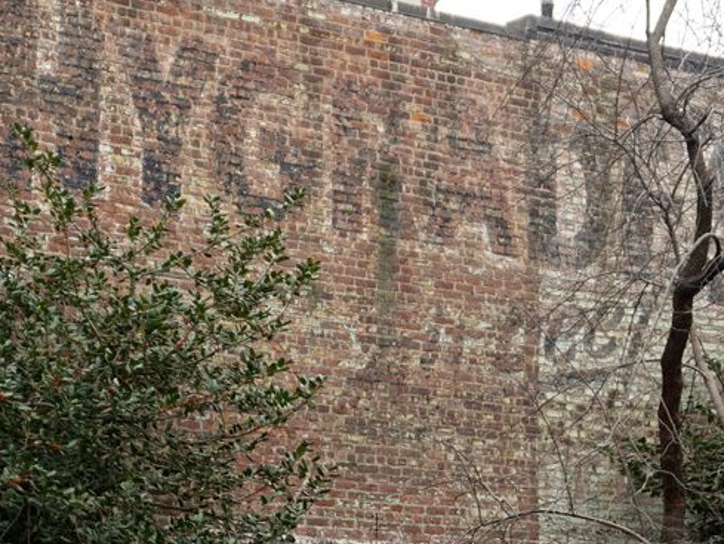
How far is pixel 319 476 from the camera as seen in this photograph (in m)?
15.6

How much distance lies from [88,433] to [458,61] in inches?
248

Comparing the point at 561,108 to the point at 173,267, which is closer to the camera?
the point at 173,267

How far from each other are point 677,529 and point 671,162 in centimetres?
482

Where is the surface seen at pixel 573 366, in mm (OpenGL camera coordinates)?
(2094, -938, -18825)

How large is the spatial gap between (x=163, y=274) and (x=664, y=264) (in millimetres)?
5351

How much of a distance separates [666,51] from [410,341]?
15.1 ft

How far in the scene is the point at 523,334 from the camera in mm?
18641

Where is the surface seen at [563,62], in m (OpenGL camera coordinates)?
(1.71, 1.77, -16.15)

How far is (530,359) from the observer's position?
18685 millimetres

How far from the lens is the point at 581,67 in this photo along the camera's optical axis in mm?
19683

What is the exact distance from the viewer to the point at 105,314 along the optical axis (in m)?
14.9

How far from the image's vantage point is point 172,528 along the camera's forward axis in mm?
14850

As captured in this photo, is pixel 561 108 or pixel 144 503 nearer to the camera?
pixel 144 503

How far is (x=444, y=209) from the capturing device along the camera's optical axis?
18500 mm

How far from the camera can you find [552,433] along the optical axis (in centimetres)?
1830

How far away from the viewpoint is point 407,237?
718 inches

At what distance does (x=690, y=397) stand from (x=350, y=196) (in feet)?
12.2

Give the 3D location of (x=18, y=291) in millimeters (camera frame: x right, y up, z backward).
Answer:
(-2648, -149, -14834)

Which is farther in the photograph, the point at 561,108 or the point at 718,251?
the point at 561,108

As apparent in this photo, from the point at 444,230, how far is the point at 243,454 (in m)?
3.10
